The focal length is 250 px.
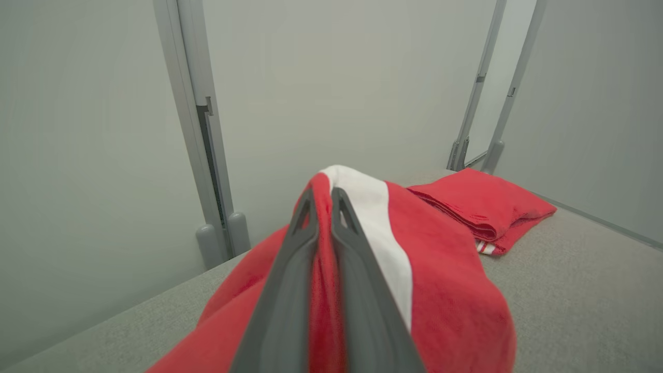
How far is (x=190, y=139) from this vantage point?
45.2 centimetres

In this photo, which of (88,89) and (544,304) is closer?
(544,304)

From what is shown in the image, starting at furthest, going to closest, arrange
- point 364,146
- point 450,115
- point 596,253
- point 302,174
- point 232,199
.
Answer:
point 450,115
point 364,146
point 302,174
point 232,199
point 596,253

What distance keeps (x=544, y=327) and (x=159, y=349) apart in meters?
0.36

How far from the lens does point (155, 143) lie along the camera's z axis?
41.9 centimetres

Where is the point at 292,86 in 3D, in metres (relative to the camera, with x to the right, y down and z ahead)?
(-0.075, -0.193, 0.528)

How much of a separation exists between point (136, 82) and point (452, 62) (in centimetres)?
82.4

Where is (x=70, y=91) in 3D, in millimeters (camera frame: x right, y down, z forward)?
(-352, -118, 332)

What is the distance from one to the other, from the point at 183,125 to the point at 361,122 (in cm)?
42.6

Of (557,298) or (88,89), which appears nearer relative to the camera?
(557,298)

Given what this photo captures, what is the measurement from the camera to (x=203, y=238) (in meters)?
0.54

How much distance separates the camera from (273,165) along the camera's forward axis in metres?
0.58

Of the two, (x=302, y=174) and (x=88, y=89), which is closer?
(x=88, y=89)

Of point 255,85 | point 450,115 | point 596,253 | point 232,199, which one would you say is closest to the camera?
point 596,253

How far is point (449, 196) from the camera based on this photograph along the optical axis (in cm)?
39.4

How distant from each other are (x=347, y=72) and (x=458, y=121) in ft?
1.92

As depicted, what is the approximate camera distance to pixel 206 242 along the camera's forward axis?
0.55 metres

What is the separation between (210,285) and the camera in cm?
28.8

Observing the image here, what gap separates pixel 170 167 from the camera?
1.475 ft

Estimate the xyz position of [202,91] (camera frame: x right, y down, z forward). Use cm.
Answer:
(-21.8, -15.0, 43.4)

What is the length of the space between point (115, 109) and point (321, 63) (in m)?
0.38

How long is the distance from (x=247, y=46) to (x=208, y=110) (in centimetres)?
13.2

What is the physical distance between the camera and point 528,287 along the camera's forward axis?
274mm
